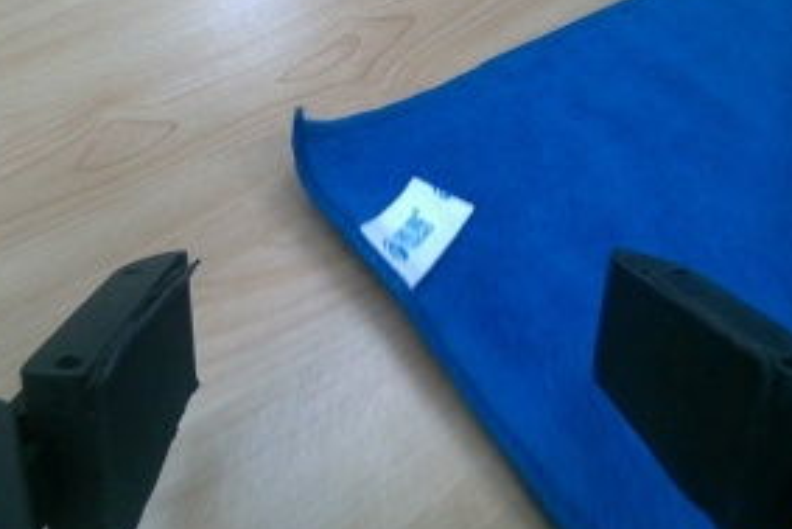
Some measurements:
what is distance of the small white label at (409, 233) to the camera
I need it in cm. Format: JSON -> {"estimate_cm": 17.0}
will need to grip the small white label at (409, 233), how wide is it
I need it in cm. Format: JSON -> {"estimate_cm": 1.9}
What distance is the blue cloth at (695, 135) from the camera at (cm)? Format: JSON -> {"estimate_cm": 20.5}
